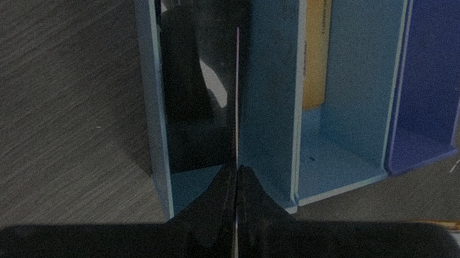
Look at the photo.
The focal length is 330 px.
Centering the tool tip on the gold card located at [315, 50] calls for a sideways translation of 0.06 m to the right.
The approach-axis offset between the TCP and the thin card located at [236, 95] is 0.08 m.
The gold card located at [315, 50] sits 0.25 m from the camera.
